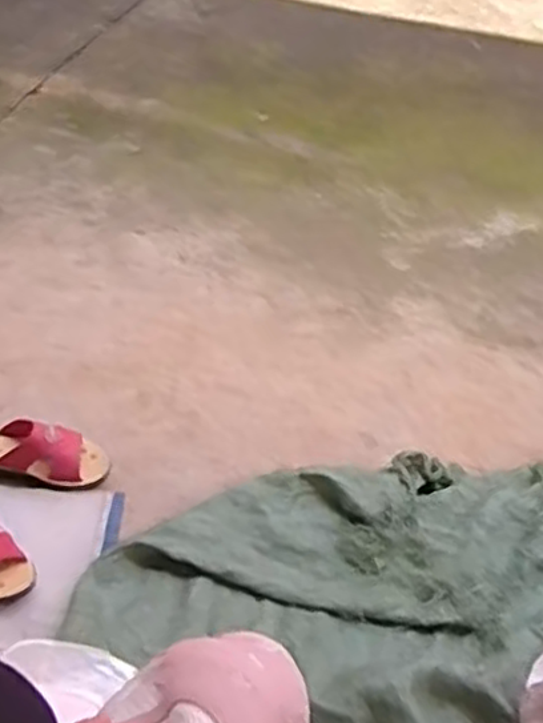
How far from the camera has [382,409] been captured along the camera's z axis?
4.473 ft

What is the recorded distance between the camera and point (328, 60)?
237.3 centimetres

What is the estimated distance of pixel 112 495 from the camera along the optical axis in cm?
114.1

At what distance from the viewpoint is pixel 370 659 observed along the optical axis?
103.4cm

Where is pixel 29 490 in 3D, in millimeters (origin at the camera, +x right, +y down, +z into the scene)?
(-332, 177, 1111)

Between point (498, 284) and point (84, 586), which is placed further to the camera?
point (498, 284)

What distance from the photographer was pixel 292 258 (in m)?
1.61

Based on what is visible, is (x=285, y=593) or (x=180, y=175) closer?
(x=285, y=593)

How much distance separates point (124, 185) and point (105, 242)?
0.762ft

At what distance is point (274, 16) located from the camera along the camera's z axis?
2.61 m

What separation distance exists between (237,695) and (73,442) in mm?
737

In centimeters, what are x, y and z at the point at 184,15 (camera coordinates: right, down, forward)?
(-28.5, -114.4, 260.6)

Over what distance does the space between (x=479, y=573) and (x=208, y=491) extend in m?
0.38

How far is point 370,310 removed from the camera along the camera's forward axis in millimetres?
1539

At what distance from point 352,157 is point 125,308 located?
819mm

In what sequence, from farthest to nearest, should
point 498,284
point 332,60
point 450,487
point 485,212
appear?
point 332,60, point 485,212, point 498,284, point 450,487

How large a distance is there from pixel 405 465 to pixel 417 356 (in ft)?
0.94

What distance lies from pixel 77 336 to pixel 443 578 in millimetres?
688

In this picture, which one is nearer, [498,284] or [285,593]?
[285,593]

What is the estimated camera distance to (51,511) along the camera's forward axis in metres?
1.10

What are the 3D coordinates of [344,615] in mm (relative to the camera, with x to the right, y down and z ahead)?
(90, 320, 1076)

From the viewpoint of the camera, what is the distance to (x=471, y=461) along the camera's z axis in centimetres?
131.4

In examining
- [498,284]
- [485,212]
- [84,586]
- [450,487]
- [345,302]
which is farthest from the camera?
[485,212]
